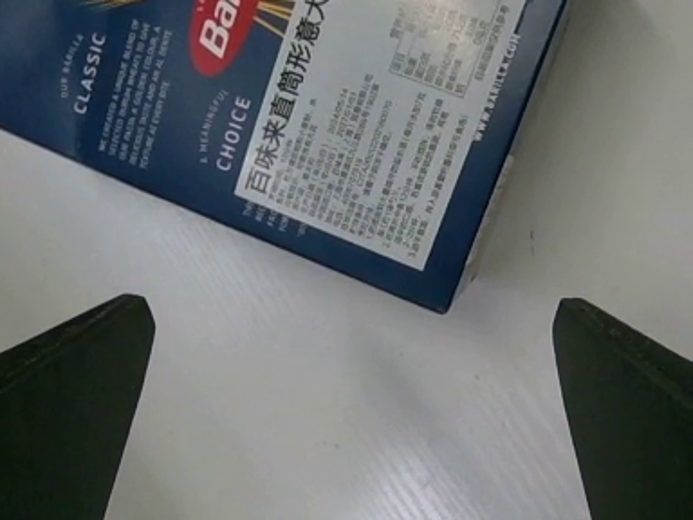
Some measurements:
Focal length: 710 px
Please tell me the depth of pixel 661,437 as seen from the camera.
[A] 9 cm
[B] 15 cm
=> A
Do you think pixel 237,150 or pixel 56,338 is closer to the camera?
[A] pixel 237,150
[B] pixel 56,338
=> B
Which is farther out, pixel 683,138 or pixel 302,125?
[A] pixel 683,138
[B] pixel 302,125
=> A
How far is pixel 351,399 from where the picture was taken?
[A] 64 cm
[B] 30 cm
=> B
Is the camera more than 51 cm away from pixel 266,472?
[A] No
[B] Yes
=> A
